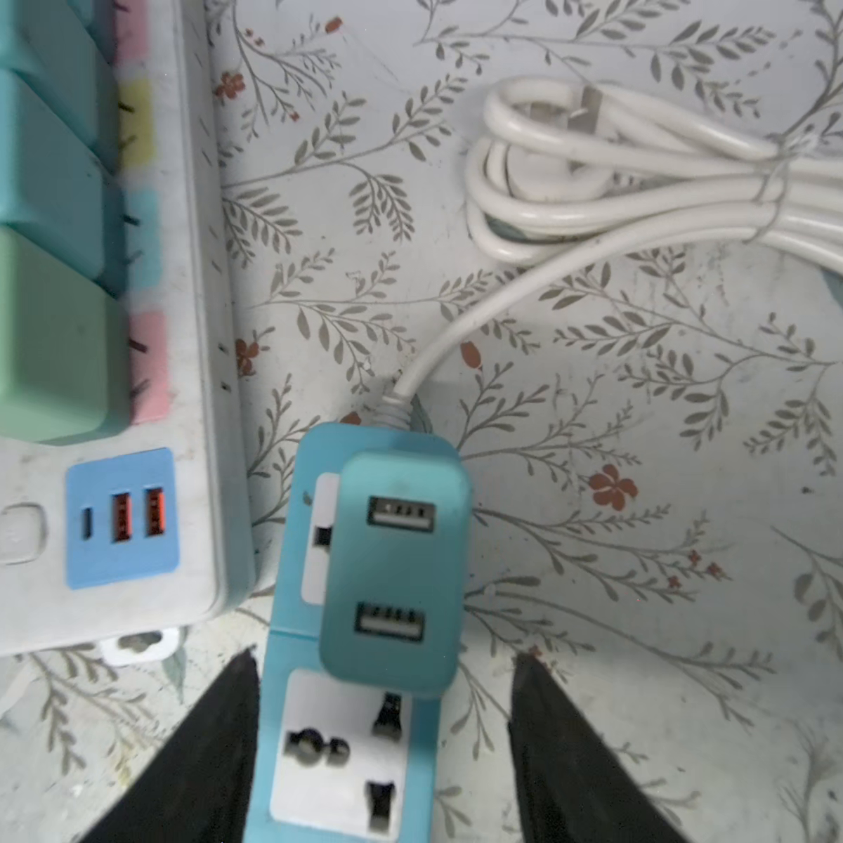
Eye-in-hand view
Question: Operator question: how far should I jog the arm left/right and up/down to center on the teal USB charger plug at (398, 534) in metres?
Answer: 0.003 metres right, 0.028 metres up

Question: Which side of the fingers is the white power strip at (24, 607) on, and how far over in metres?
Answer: 0.102 metres left

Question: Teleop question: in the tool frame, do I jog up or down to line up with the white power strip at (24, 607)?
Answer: Down

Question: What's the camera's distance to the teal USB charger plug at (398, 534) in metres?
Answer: About 0.088 metres

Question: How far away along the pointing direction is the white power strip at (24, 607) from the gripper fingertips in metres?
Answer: About 0.037 metres

